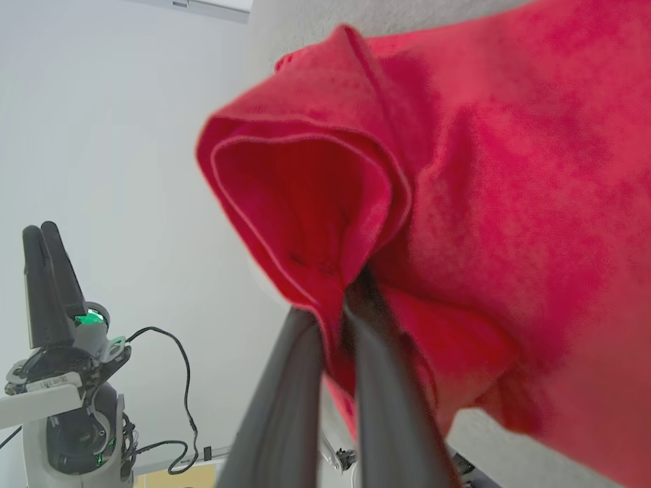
From the lens, point x=166, y=72 is about 85.0 centimeters away.
Straight-line distance, point x=575, y=165 to point x=593, y=433: 8.7 centimeters.
The camera is separated from point x=155, y=85 by 83.5 centimeters.
